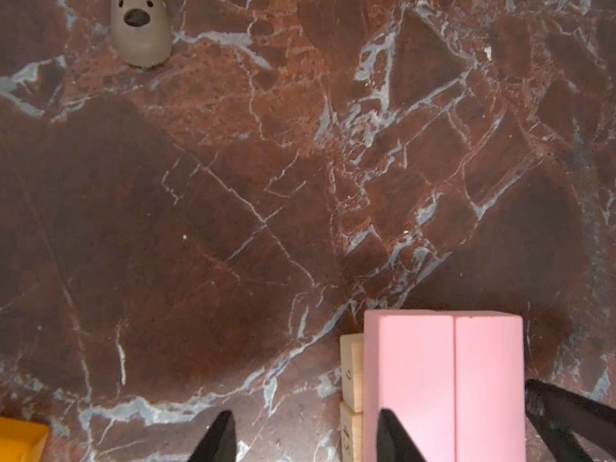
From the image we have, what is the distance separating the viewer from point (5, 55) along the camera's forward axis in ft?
0.412

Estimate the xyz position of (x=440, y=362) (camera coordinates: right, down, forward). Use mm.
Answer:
(48, 44, 126)

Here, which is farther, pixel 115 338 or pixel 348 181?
pixel 348 181

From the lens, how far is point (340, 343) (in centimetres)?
14.6

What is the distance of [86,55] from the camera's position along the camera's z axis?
13.2cm

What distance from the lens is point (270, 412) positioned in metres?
0.139

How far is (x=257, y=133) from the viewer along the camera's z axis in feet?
0.477

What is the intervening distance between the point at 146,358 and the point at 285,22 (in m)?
0.140

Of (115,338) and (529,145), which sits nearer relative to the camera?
(115,338)

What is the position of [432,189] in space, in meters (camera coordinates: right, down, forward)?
(0.057, -0.018, 0.163)

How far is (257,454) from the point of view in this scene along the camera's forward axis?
13.7 centimetres

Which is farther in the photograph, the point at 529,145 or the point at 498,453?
the point at 529,145

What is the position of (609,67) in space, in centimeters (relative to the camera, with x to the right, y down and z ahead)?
(16.5, -8.4, 19.3)

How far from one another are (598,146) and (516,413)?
142 millimetres

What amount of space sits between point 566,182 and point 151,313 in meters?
0.205

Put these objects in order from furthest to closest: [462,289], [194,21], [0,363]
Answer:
[462,289], [194,21], [0,363]

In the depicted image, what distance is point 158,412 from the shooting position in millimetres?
129

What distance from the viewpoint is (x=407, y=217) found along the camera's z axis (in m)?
0.159

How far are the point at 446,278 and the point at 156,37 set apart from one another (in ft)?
0.503

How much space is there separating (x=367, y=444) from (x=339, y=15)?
166mm

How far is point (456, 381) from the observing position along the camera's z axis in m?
0.128

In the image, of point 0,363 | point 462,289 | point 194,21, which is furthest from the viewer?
point 462,289

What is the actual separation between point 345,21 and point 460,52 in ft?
0.193
